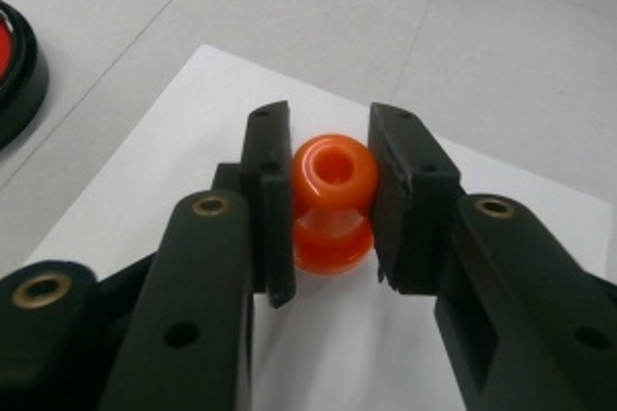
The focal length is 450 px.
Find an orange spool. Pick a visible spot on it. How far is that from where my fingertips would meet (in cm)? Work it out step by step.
Where the fingertips would meet: pixel (317, 164), depth ≈ 10.8 cm
Orange spool: pixel (336, 176), depth ≈ 9.9 cm
Forward = object depth - fingertip depth = 9.9 - 10.8 = -0.9 cm
Right of the fingertips ≈ 0.4 cm
Down from the fingertips ≈ 0.3 cm
Straight-line distance = sqrt(forward^2 + right^2 + down^2) = sqrt((-0.9)^2 + 0.4^2 + 0.3^2) = 1.0 cm
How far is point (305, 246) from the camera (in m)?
0.10
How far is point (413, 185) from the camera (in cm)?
7.8
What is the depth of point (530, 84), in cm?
16.7
